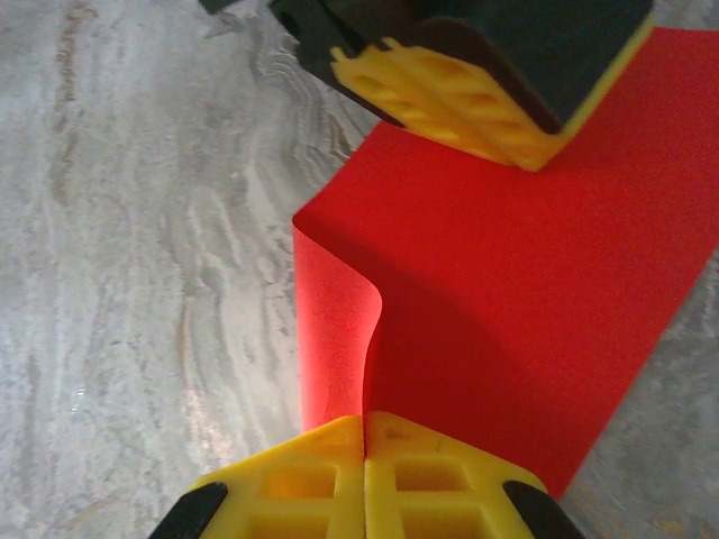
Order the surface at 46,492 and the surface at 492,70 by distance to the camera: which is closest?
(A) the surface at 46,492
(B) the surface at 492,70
B

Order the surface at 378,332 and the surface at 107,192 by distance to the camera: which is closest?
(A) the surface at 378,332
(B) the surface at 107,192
A

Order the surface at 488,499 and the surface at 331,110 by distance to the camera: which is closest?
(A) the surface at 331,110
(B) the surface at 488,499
B

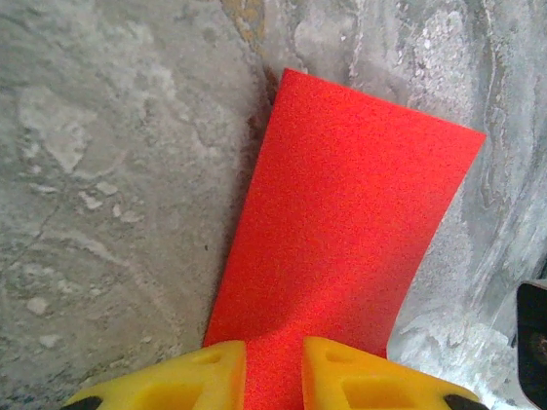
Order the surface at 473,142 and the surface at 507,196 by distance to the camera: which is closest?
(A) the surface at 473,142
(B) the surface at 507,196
A

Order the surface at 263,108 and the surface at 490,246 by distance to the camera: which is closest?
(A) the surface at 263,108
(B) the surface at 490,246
A

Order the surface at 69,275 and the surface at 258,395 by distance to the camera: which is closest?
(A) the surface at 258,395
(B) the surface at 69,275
B

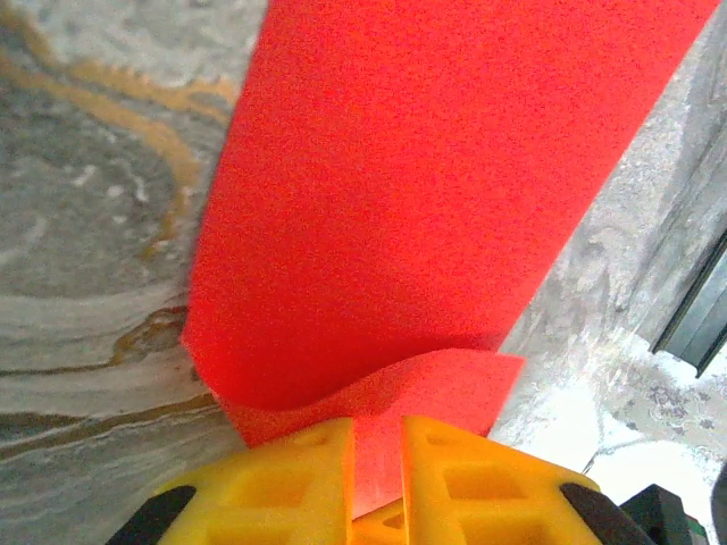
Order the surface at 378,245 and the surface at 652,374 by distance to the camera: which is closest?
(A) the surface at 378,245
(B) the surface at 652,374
A

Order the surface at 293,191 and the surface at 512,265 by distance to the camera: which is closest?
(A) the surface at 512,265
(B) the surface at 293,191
B

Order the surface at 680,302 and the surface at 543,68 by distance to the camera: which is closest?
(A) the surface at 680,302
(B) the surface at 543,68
B

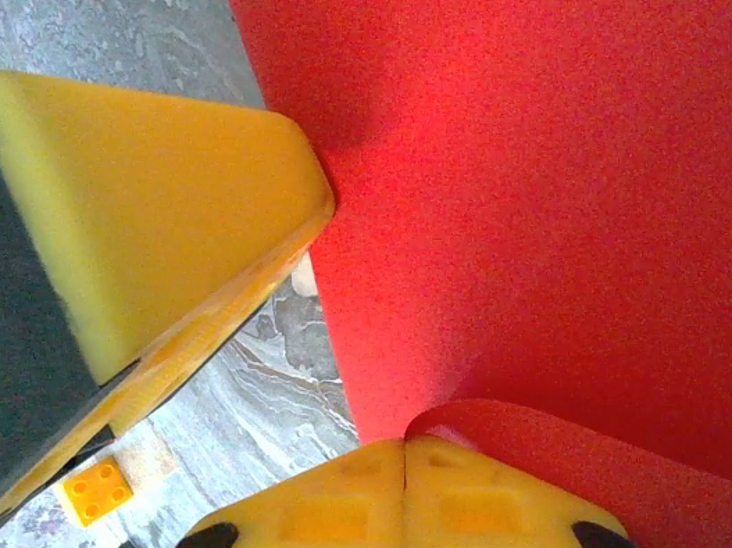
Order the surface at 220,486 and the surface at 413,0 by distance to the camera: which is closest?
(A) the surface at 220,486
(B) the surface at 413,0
B

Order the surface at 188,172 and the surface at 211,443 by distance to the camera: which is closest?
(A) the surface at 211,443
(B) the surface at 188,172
B

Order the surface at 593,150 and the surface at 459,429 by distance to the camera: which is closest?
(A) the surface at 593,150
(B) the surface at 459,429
A

